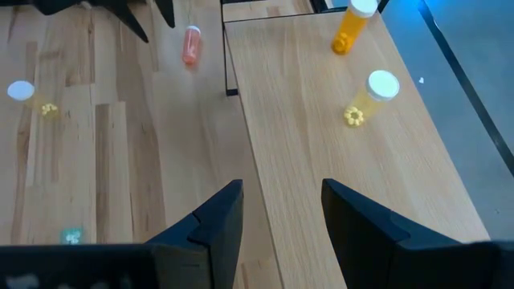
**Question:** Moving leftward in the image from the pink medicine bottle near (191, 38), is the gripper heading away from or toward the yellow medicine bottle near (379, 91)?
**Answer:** Away from

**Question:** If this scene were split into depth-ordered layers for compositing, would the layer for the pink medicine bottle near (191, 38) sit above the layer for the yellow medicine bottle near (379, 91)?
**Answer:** No

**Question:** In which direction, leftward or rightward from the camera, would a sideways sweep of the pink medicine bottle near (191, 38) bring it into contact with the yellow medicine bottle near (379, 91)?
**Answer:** Rightward

